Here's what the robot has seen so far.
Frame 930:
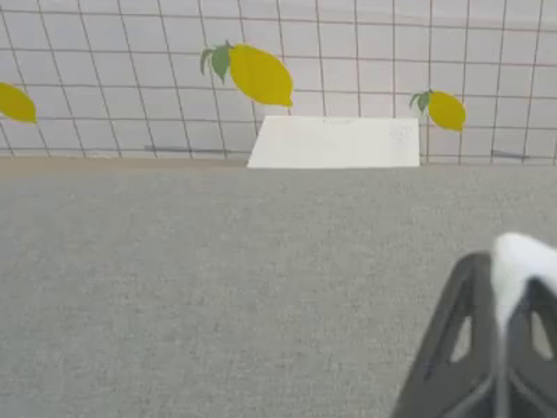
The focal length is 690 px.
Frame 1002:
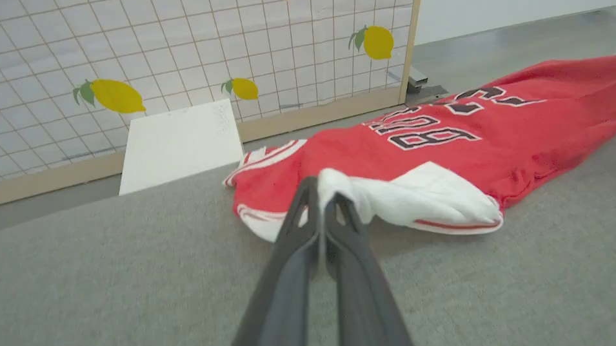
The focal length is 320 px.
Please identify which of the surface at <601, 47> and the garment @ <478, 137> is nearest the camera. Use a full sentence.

When the surface at <601, 47> and the garment @ <478, 137> are compared by distance to the camera, the closer is the garment @ <478, 137>.

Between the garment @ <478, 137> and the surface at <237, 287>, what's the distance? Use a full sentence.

From the garment @ <478, 137> to the surface at <237, 287> it is 216 mm.

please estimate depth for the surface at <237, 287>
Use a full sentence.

The surface at <237, 287> has a depth from the camera of 178 mm.

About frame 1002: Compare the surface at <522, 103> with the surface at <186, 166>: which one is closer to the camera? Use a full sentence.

The surface at <522, 103> and the surface at <186, 166> differ in depth, and the closer of them is the surface at <522, 103>.

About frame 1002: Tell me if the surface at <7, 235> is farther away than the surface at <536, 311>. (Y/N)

Y

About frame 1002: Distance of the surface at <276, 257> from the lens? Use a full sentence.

The photo places the surface at <276, 257> at a depth of 74 mm.

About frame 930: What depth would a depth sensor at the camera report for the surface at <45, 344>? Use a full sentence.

The surface at <45, 344> sits 378 mm from the camera.

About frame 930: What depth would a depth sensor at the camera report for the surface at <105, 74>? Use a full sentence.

The camera sees the surface at <105, 74> at a depth of 1031 mm.

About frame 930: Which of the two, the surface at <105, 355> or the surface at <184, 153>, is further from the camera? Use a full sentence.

Ranking the surface at <105, 355> and the surface at <184, 153> by depth, the farther comes out as the surface at <184, 153>.

